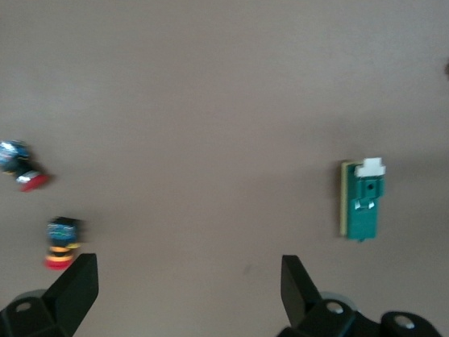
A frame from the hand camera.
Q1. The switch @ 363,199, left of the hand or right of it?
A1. right

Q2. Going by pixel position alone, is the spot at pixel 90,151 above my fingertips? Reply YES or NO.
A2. YES

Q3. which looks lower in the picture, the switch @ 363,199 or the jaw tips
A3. the jaw tips

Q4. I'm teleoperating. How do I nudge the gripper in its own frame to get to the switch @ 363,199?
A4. right by 246 mm; down by 34 mm; forward by 308 mm

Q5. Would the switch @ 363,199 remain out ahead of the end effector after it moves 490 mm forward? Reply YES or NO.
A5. NO

